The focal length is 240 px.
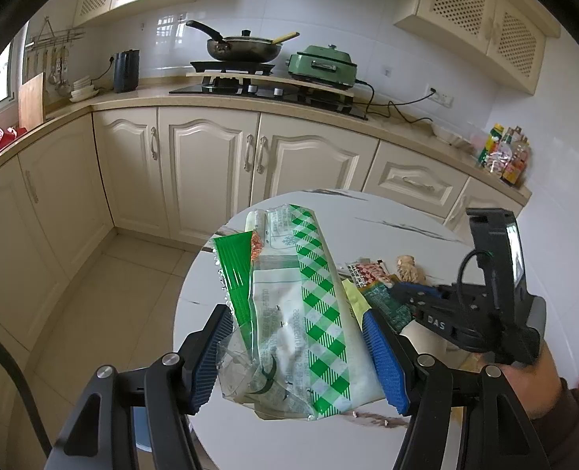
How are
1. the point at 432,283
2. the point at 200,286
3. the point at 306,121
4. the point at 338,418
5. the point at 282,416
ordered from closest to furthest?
the point at 282,416
the point at 338,418
the point at 200,286
the point at 432,283
the point at 306,121

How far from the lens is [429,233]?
0.454 metres

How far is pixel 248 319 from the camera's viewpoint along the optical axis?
0.115 meters

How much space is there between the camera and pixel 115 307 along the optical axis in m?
0.893

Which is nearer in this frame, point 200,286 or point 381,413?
point 381,413

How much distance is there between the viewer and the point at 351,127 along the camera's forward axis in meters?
0.751

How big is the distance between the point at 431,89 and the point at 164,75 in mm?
1493

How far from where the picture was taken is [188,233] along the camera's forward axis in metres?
1.118

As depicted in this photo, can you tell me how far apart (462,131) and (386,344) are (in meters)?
1.571

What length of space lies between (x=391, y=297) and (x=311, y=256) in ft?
0.585

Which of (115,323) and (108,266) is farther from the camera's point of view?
(108,266)

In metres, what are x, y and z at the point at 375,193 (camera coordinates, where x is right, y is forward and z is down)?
(0.316, 0.886, -0.156)

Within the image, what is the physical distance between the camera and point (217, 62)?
76.7 centimetres

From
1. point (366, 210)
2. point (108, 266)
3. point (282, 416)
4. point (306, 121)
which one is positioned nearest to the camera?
point (282, 416)

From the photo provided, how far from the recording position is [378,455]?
0.150 meters

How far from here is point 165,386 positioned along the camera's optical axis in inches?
2.40

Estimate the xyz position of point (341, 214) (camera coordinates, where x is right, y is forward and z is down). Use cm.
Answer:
(9.1, 44.0, -3.7)

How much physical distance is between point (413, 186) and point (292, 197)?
0.611m

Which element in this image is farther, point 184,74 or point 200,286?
point 184,74

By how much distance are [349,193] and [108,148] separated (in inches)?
40.30

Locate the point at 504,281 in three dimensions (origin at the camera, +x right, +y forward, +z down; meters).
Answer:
(0.156, 0.131, 0.031)

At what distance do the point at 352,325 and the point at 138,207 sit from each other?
1.206 metres

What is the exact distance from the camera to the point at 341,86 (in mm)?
784
